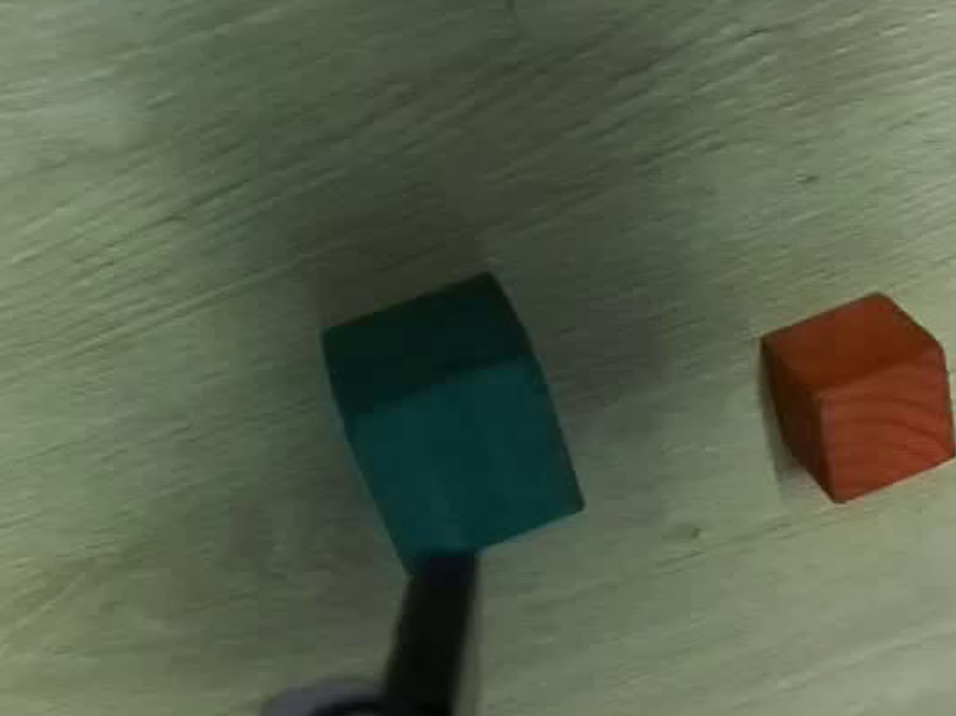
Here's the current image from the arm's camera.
Relative to the camera, the green block @ column 469, row 439 sits at a depth of 31.7 cm.
The orange block @ column 875, row 404 is at a depth of 36.3 cm.
In real life, the green block @ column 469, row 439 is about 6.8 cm long.
The true width of the orange block @ column 875, row 404 is 5.2 cm.
From the image, the width of the green block @ column 469, row 439 is estimated at 4.9 cm.
